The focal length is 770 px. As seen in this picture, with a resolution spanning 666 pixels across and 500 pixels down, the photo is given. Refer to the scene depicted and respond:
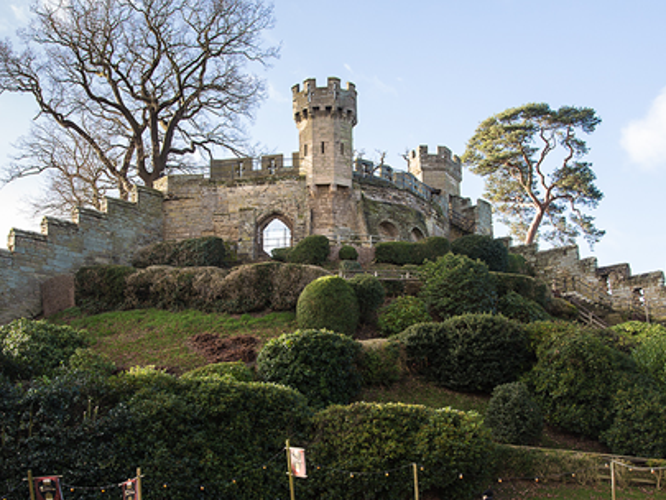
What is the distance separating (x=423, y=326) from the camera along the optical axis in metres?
23.1

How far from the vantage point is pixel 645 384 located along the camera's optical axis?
20.9m

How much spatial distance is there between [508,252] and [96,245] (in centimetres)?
1806

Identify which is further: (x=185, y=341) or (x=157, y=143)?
(x=157, y=143)

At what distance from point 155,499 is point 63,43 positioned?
79.0 feet

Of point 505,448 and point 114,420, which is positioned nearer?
point 114,420

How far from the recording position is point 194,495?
15429 millimetres

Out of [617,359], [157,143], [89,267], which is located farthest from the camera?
[157,143]

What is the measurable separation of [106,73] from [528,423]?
954 inches

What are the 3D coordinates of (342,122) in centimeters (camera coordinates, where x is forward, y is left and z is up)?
(3427, -43, 567)

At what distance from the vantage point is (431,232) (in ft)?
126

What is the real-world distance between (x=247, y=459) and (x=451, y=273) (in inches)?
478

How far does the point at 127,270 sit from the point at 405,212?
14095mm

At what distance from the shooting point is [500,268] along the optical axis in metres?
31.1

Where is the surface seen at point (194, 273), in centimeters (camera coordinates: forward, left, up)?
(2764, 501, -86)

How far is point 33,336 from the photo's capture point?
64.5 ft

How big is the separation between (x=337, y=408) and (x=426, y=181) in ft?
90.4

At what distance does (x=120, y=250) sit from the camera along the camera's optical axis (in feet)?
103

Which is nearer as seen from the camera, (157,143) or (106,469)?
(106,469)

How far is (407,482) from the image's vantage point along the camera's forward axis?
16321 millimetres

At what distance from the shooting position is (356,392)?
820 inches

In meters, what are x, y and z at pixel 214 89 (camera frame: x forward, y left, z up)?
(34.84, 5.37, 7.26)

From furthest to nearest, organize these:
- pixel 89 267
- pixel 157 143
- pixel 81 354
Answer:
pixel 157 143 → pixel 89 267 → pixel 81 354
